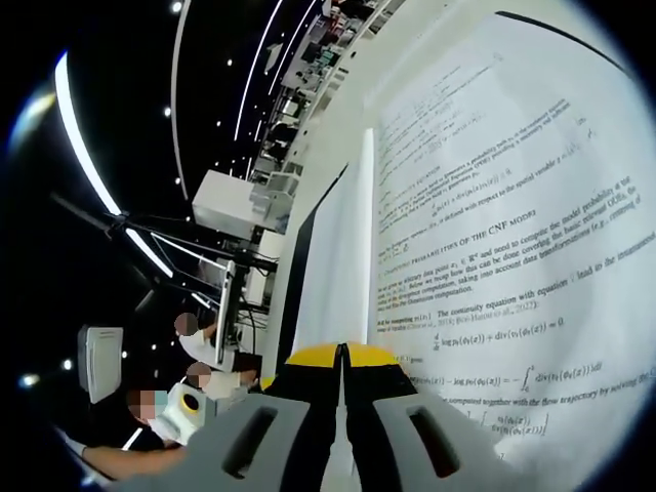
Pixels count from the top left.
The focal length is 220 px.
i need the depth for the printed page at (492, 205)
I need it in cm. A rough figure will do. 7cm.
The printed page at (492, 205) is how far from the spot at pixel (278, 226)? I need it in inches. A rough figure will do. 167in.
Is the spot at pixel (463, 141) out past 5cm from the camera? Yes.
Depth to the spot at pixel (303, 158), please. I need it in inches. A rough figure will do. 103in.
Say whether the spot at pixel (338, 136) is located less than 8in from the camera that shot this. No.
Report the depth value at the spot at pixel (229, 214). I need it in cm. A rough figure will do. 393cm.
